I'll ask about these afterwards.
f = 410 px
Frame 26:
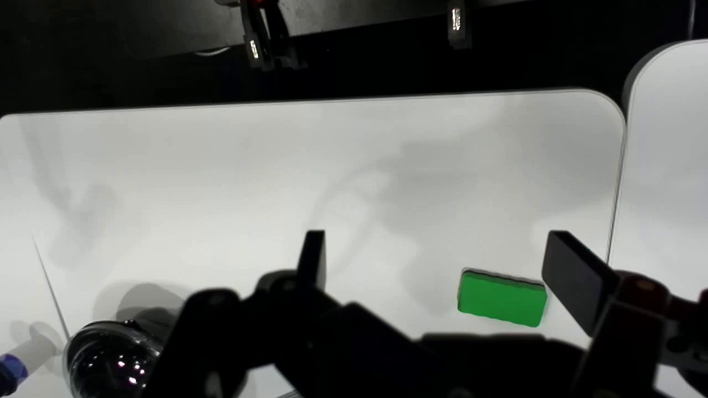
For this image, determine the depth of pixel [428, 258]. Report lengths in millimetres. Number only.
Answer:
545
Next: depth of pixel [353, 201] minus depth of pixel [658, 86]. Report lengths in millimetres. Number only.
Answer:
124
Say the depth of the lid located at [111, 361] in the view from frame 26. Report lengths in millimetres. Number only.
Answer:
642
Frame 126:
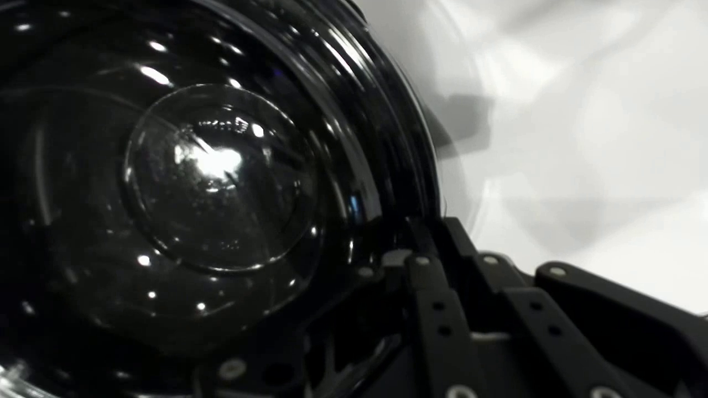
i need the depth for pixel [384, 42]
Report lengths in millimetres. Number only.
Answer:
236
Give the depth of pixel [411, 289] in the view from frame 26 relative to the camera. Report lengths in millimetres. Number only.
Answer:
567
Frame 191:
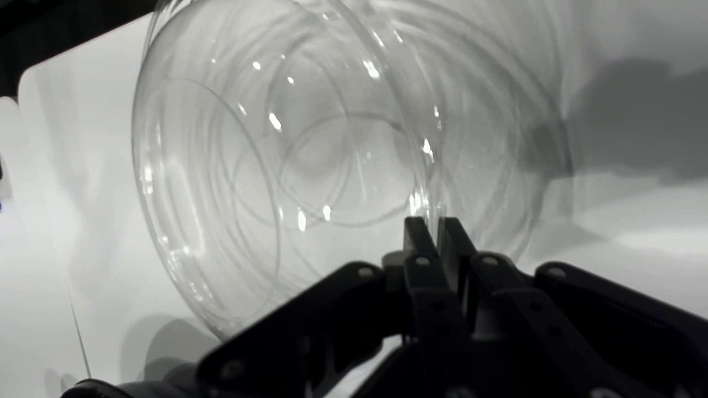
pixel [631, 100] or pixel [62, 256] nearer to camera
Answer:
pixel [631, 100]
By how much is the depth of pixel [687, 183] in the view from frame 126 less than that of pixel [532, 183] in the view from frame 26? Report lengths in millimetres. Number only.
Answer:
235
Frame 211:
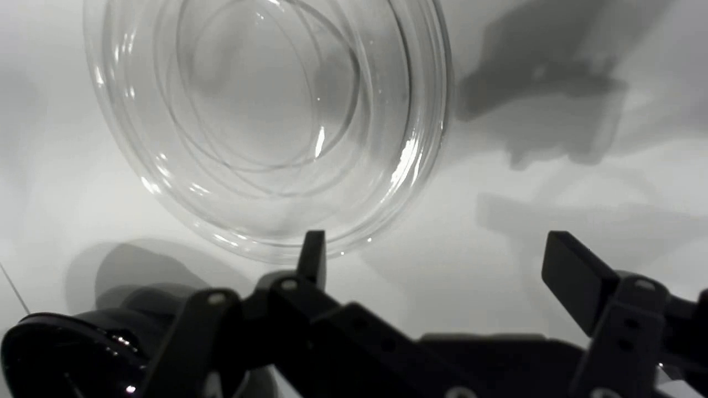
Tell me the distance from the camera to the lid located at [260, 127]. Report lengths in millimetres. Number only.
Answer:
272
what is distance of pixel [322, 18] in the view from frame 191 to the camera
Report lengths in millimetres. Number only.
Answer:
241
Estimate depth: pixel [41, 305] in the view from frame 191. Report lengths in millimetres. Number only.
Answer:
562
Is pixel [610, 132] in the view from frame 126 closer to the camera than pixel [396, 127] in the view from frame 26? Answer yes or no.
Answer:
yes
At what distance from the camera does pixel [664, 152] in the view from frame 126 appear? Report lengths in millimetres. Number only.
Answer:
238
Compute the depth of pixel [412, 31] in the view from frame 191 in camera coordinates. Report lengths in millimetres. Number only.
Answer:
242
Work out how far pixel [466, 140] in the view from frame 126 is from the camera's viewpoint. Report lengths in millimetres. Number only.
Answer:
251
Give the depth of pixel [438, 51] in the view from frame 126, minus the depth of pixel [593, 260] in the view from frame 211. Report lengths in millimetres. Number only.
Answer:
103
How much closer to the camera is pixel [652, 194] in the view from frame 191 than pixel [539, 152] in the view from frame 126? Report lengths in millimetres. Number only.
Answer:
52
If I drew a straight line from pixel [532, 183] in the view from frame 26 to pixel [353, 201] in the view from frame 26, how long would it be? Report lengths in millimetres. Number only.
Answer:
222
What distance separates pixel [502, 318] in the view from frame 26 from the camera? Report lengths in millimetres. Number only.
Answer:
534
